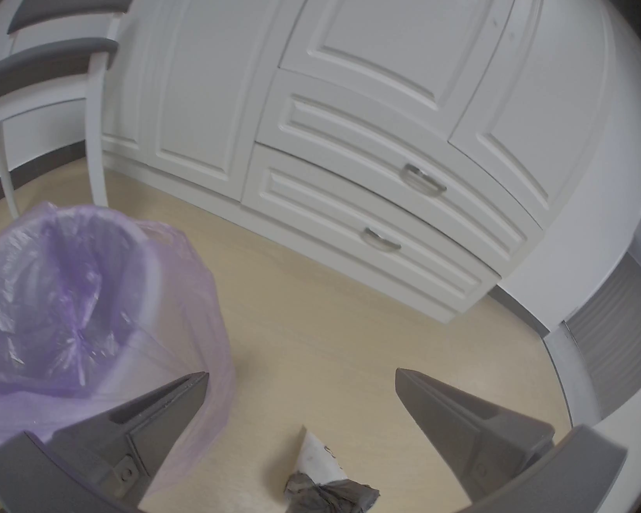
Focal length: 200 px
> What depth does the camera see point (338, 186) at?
48.1 cm
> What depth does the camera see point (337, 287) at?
57.6 cm
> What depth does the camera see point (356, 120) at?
39.0 cm
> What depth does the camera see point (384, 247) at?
54.4 cm
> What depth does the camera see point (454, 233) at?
47.1 cm
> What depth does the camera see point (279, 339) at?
37.9 cm
